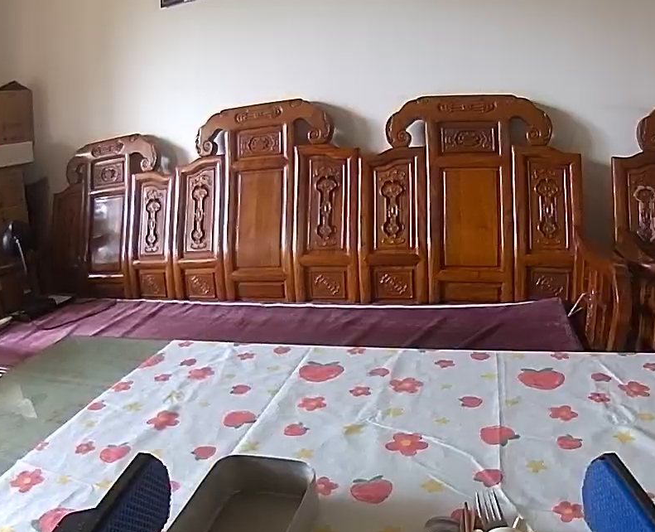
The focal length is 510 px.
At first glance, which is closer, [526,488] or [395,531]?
[395,531]

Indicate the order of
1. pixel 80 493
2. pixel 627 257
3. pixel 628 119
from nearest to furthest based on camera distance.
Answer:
pixel 80 493 < pixel 627 257 < pixel 628 119

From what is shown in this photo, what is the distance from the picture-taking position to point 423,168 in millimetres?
1571

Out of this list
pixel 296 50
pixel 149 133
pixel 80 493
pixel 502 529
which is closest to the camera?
pixel 502 529

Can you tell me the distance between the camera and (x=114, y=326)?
1.572 metres

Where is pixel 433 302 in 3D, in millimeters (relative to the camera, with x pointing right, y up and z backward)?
(329, -113, -1562)

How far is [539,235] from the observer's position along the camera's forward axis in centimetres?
145.7

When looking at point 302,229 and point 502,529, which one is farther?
point 302,229

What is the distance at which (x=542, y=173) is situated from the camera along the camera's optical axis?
1451 millimetres

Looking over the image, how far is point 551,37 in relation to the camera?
55.38 inches

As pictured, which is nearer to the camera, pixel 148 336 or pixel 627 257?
pixel 627 257

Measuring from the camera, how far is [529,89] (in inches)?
57.88

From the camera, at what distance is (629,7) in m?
1.292

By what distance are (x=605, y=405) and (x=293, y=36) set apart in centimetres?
153.0

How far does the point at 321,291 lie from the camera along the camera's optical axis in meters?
1.679

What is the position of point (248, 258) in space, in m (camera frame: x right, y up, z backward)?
(-0.276, 0.027, -1.764)

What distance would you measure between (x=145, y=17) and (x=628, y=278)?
1.942 meters

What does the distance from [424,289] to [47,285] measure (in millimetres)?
1637

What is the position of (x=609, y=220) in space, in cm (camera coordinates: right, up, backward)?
(89.7, 16.4, -146.2)

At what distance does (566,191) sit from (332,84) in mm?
843

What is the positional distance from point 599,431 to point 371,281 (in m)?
1.058

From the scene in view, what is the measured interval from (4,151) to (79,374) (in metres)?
1.464

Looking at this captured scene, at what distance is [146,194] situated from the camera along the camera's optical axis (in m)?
1.912
